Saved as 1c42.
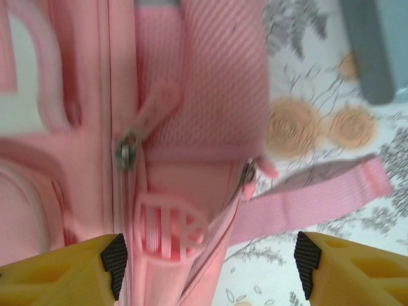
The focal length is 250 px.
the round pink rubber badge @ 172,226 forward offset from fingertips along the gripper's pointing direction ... 0.021 m
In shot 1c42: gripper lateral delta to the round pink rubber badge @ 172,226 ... left by 0.018 m
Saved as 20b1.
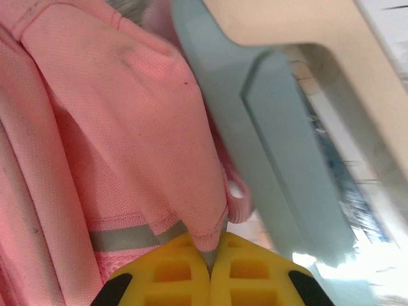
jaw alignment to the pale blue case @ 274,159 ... right by 0.022 m, up by 0.032 m
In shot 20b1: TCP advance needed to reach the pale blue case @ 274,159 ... 0.009 m
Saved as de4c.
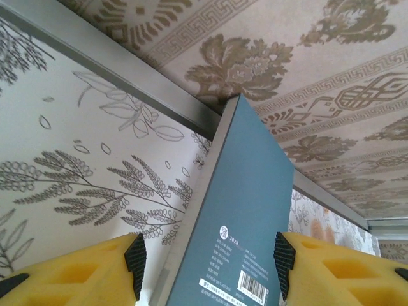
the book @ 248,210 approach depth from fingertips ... 0.058 m
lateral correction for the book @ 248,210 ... right
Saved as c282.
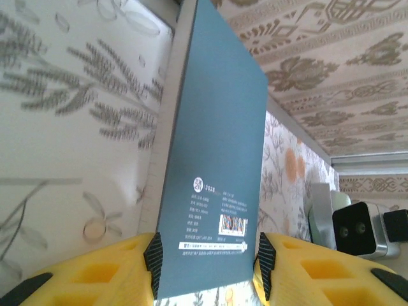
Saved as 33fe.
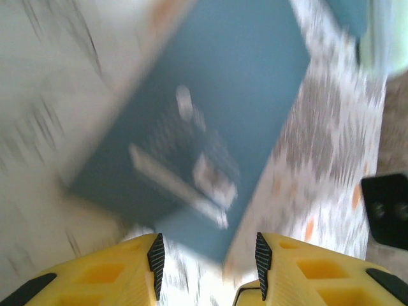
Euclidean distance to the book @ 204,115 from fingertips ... 0.060 m
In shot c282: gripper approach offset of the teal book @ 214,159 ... 0.047 m
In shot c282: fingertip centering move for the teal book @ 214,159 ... right by 0.002 m, up by 0.012 m
